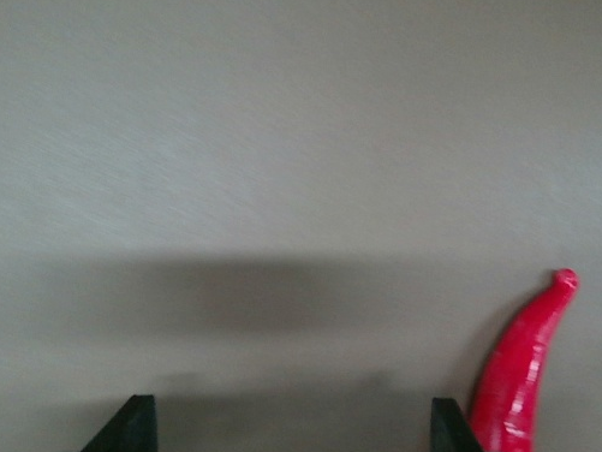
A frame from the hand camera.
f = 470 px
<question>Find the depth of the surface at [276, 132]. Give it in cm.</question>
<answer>19.2cm, roughly.</answer>
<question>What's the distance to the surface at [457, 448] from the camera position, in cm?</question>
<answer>Estimated at 11.5cm.</answer>
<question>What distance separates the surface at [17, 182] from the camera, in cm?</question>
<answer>I'd say 17.3cm.</answer>
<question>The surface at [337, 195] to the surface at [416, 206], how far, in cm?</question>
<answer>Roughly 3.7cm in a straight line.</answer>
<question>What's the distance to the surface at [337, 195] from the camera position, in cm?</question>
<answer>The camera is 19.7cm from the surface at [337, 195].</answer>
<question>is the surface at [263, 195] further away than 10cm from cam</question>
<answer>Yes</answer>
